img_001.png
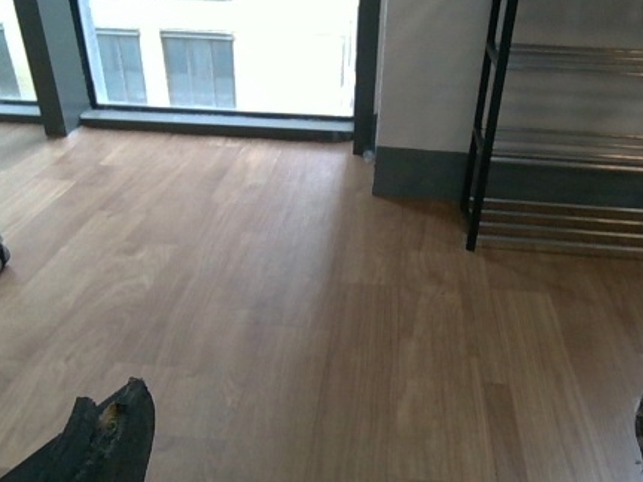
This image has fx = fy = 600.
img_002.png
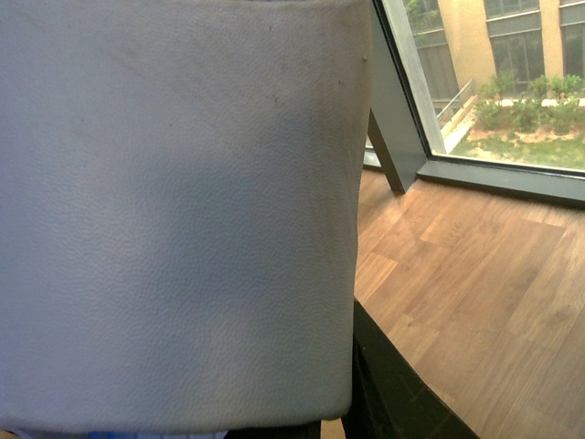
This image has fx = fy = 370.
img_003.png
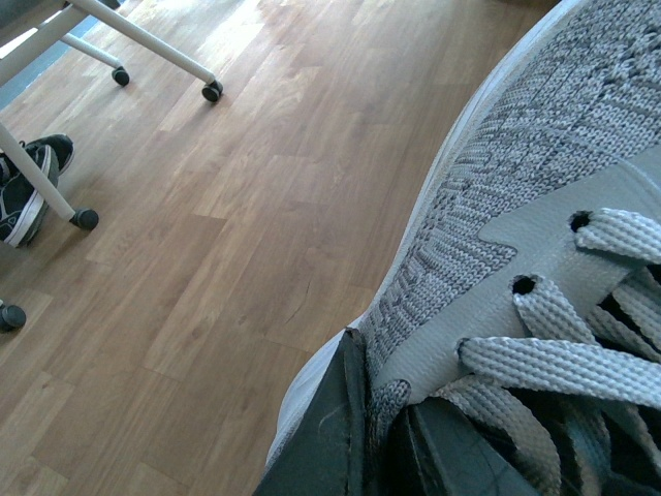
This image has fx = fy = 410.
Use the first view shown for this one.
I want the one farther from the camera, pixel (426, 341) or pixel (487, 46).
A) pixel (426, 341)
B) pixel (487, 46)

B

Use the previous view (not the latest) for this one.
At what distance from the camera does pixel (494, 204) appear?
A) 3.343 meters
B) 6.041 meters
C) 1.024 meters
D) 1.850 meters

C

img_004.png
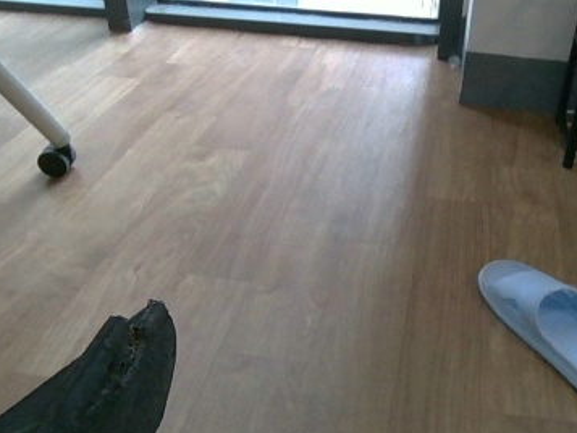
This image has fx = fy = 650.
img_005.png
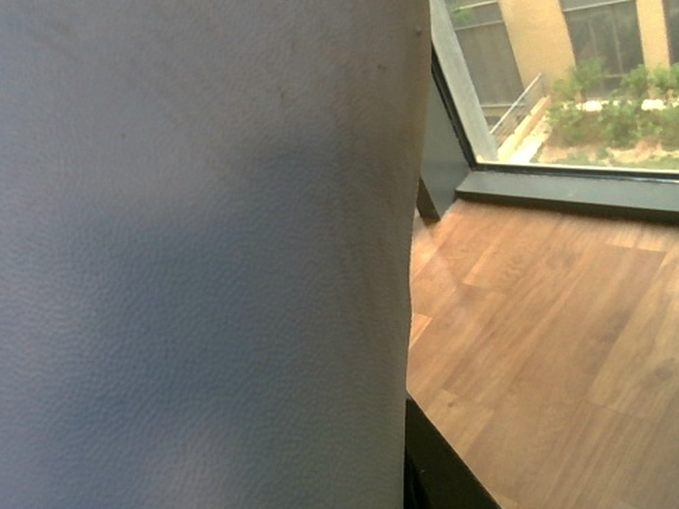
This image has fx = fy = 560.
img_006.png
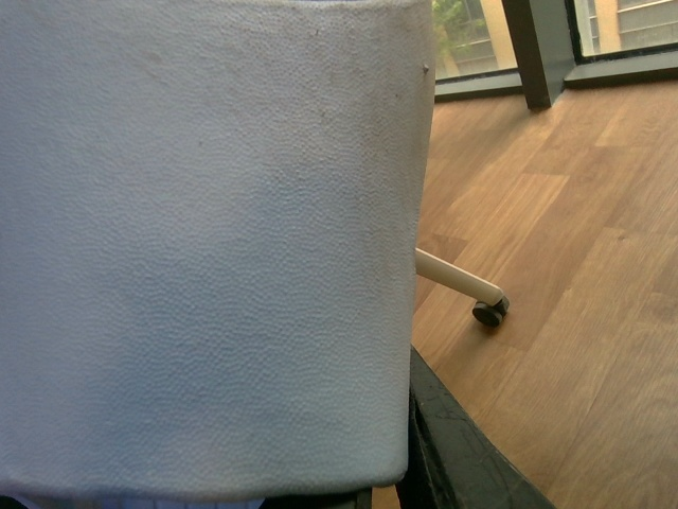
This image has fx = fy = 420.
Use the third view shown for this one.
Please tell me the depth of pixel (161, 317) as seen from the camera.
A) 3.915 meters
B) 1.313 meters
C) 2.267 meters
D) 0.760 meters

D

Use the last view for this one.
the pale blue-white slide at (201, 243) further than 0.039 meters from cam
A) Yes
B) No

A

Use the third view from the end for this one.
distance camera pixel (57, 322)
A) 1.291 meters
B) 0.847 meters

B

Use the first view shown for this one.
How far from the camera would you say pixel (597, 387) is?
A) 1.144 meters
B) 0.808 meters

B

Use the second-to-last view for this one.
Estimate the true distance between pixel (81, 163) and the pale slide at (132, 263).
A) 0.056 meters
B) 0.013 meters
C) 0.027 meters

B

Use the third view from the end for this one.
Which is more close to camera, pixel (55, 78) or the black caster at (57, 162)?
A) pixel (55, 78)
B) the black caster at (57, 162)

B

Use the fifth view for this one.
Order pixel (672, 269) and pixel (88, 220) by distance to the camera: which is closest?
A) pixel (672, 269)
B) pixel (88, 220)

B

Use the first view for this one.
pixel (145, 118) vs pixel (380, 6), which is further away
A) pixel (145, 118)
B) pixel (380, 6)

A

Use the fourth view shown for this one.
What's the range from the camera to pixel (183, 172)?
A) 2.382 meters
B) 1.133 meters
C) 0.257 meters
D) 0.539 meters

B

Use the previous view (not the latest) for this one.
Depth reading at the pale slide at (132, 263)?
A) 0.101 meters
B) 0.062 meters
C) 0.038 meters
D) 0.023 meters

B

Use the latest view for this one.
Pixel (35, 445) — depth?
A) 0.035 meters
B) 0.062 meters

B

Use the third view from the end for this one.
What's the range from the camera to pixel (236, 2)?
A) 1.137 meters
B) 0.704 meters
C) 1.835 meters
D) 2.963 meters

C

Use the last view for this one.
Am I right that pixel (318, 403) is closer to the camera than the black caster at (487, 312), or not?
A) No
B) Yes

B

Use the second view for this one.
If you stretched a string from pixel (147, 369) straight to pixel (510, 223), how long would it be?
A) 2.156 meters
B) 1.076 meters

B

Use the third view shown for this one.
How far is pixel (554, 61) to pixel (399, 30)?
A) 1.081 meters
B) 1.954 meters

A

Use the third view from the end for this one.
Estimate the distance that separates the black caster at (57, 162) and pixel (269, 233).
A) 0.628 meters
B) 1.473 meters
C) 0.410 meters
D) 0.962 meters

C

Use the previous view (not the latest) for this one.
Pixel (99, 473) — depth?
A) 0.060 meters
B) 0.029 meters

A

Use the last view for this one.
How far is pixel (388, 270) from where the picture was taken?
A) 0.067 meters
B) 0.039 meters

A

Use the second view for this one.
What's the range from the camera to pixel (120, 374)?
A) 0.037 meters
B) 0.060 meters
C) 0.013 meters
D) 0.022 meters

B

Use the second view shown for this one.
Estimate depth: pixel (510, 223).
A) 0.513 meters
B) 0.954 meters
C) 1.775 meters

B

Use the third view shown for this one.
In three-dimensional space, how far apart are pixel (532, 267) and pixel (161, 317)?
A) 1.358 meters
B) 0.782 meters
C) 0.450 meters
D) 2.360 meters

B

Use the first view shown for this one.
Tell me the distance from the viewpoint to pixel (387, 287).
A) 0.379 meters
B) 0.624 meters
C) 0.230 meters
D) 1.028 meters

D

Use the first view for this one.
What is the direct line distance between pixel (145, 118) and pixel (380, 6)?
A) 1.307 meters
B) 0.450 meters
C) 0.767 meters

C

